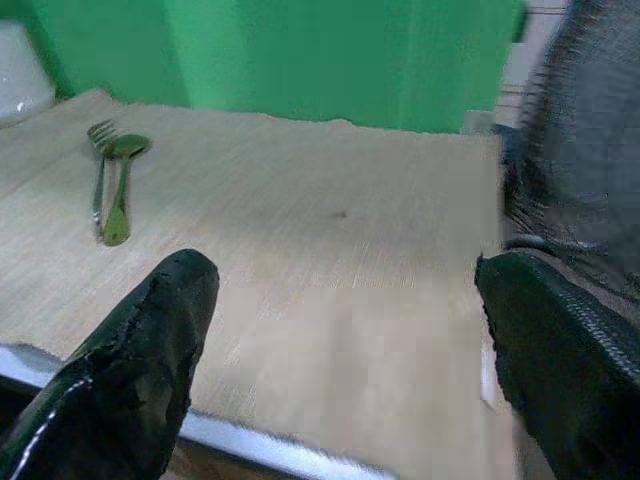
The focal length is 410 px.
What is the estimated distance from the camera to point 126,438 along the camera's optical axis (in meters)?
0.062

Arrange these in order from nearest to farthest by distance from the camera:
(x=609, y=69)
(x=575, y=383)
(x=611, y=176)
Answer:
(x=575, y=383), (x=609, y=69), (x=611, y=176)

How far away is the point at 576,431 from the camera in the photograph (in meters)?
0.064

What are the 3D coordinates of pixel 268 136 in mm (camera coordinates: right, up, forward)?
(-55, 102, 417)

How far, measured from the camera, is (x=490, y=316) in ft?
0.316

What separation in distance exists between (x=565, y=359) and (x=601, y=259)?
65.3cm

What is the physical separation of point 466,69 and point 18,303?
389 mm

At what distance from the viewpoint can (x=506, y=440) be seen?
0.613 ft

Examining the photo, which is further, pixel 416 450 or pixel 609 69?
pixel 609 69

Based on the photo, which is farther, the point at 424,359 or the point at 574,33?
the point at 574,33

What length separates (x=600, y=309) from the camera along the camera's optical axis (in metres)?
0.069

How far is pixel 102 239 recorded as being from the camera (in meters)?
0.299

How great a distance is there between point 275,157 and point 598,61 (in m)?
0.351

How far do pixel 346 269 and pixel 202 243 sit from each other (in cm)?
10.7

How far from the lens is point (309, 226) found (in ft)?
1.002

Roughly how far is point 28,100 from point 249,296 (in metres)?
0.412

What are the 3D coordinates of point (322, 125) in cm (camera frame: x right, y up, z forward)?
(0.1, 11.7, 43.0)

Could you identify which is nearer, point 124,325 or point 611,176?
point 124,325

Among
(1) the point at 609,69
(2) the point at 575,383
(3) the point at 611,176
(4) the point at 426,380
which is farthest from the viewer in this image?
(3) the point at 611,176

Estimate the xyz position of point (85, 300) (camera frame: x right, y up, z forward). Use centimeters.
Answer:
(-14.9, -4.1, 25.3)

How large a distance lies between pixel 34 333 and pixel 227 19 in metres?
0.327

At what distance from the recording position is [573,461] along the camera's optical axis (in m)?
0.065

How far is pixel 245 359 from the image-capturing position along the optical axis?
22.0 centimetres
